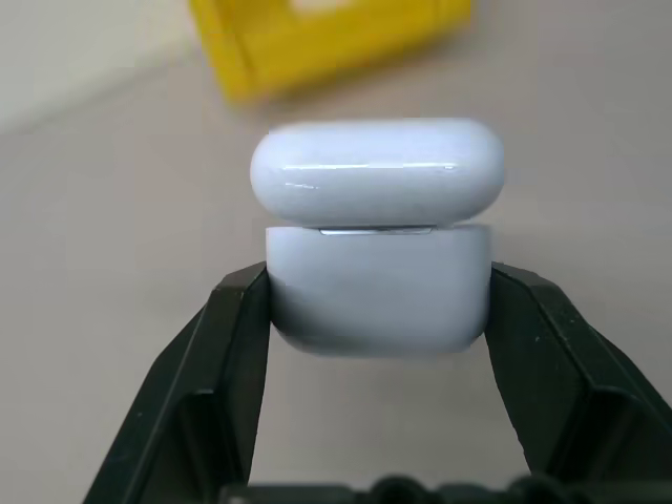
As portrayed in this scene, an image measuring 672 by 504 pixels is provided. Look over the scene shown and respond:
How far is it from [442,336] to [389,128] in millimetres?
42

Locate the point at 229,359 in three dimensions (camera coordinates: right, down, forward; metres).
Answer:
(-0.017, 0.017, 0.064)

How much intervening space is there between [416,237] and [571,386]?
3.6 cm

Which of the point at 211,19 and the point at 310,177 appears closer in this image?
the point at 310,177

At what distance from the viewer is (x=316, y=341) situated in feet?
0.28

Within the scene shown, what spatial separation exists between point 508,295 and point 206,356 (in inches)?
2.27

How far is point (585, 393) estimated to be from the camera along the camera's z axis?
61mm

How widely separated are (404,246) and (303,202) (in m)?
0.02

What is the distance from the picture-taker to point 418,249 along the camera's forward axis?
8.0 centimetres

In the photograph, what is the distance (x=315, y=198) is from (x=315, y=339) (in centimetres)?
3.0

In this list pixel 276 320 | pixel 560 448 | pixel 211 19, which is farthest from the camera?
pixel 211 19

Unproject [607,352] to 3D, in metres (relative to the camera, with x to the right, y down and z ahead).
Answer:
(0.043, 0.016, 0.064)

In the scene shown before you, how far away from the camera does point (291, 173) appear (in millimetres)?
75

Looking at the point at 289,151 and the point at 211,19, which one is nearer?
the point at 289,151

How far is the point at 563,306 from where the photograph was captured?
0.236ft

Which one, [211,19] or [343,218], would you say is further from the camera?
[211,19]

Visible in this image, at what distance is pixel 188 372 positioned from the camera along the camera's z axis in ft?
0.21

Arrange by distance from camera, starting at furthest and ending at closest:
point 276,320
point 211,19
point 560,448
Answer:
point 211,19 > point 276,320 > point 560,448

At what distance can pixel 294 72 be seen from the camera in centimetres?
17.9

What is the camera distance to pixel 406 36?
0.17 m

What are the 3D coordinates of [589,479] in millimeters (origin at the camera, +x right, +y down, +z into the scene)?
(41, 36, 65)

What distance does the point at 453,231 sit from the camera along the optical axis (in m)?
0.08

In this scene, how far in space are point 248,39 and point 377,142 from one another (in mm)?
129
